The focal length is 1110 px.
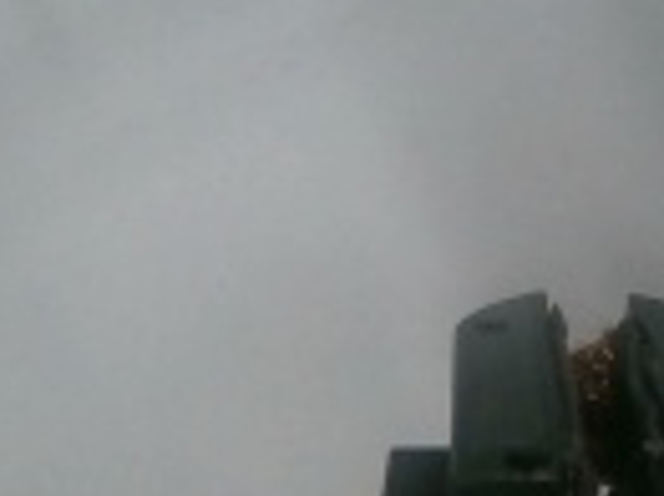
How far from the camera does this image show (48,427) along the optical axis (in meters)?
0.161

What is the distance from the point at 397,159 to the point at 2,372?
6.3 centimetres

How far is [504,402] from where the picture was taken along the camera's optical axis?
8.7 centimetres

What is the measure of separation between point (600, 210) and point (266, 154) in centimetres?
4.8

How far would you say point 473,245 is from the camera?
0.508 feet

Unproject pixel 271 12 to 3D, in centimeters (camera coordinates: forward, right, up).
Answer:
(15.9, -0.8, 3.2)

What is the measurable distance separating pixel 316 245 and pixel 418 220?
0.048 ft

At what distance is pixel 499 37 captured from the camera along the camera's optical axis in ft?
0.509

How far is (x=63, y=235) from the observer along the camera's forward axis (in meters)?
0.161

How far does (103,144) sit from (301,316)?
0.036 metres

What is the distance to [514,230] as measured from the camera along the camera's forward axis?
0.154 meters

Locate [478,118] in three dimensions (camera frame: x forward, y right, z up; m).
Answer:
(0.155, 0.021, 0.018)

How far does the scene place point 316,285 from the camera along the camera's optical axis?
15.7 cm

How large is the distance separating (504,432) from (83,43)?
101mm

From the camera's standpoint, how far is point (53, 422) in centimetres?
16.1

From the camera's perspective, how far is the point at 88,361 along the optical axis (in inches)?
6.32

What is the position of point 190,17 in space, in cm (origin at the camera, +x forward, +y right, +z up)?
(16.0, -1.9, 3.2)
